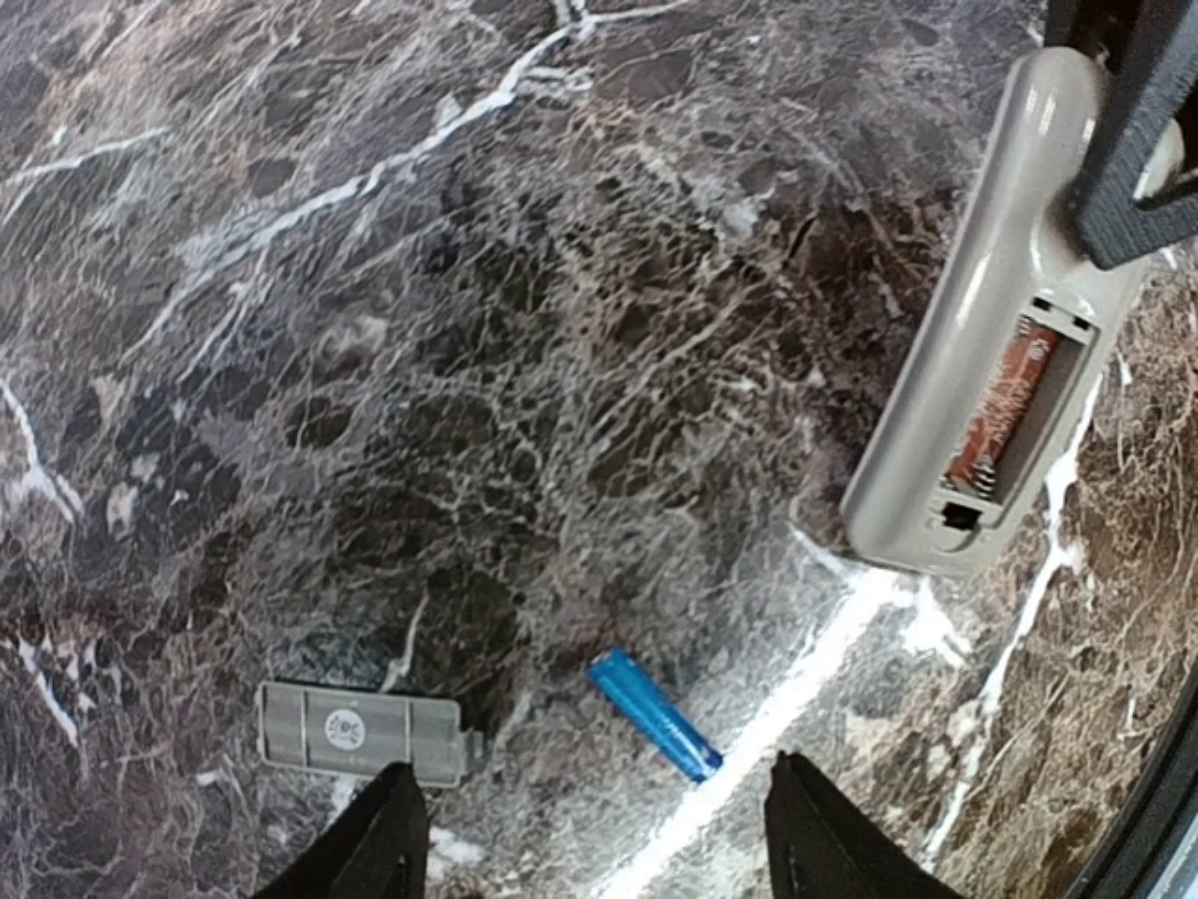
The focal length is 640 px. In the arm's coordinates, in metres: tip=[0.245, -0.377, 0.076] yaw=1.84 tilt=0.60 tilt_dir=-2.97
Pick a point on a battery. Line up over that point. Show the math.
Battery: at (618, 675)
Going straight down, the gripper lands at: (581, 709)
Offset right in the picture ≈ 0.009 m
Offset up in the picture ≈ 0.010 m
Picture right, in the arm's axes = (cos(yaw), sin(yaw)) = (cos(1.84), sin(1.84)) = (-0.266, 0.964)
Picture up, in the arm's axes = (-sin(yaw), cos(yaw)) = (-0.964, -0.266)
Move = offset right × picture right + offset up × picture up = 0.009 × (-0.266, 0.964) + 0.010 × (-0.964, -0.266) = (-0.012, 0.006) m
Target = tip + move = (0.245, -0.377) + (-0.012, 0.006) = (0.233, -0.371) m
Length of the move = √((-0.012)² + 0.006²) = 0.013 m
Lined up to begin with (within 0.02 m)? 0.013 < 0.02, so yes
